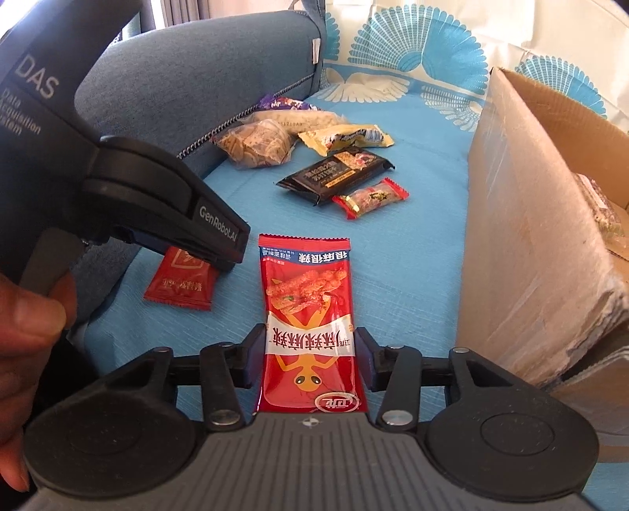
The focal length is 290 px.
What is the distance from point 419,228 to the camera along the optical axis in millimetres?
240

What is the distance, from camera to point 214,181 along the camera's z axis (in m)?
0.294

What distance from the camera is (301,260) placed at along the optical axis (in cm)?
17.5

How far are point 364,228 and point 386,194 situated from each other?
43 millimetres

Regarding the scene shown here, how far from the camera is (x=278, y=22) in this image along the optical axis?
1.164 ft

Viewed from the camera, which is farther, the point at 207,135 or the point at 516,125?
the point at 207,135

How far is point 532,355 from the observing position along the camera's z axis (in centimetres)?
7.4

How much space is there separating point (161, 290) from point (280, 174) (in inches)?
6.68

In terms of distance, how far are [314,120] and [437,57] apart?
33.9 cm

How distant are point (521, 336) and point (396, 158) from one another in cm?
27.3

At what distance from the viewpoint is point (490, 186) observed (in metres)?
0.183

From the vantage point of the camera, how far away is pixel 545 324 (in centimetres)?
7.1

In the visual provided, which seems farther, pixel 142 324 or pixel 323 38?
pixel 323 38

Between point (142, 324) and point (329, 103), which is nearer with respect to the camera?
point (142, 324)

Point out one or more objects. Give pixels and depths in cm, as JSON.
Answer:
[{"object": "cardboard box", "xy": [534, 235], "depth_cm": 9.3}, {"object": "bright red spicy snack packet", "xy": [310, 314], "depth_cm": 15.1}]

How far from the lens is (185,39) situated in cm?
22.6

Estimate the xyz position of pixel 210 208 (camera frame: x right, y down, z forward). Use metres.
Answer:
(-0.037, -0.021, 0.102)

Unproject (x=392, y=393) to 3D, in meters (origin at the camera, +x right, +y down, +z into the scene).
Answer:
(0.021, 0.033, 0.067)
